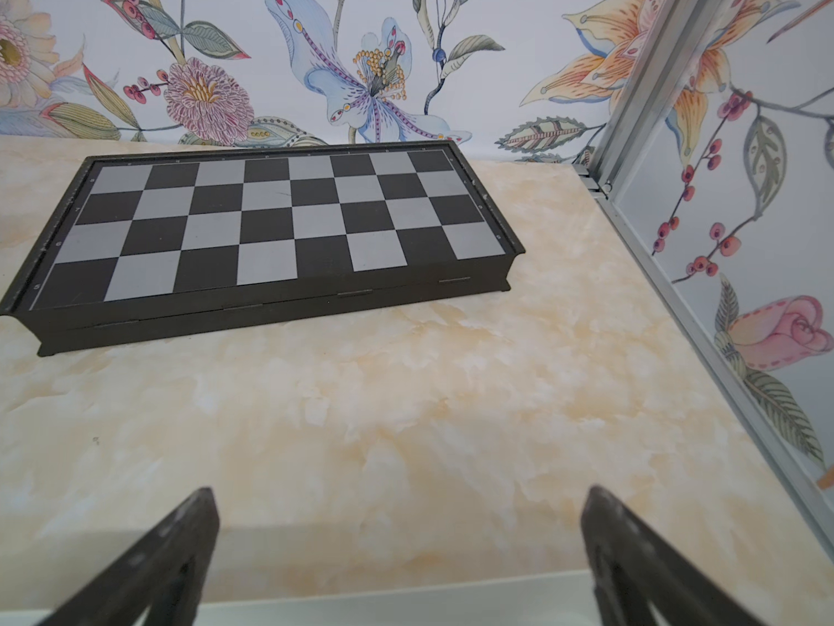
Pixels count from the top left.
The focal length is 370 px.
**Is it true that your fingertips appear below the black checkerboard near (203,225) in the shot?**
Yes.

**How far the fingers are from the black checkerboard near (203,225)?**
Around 9.3 in.

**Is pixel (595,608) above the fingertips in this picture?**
No.

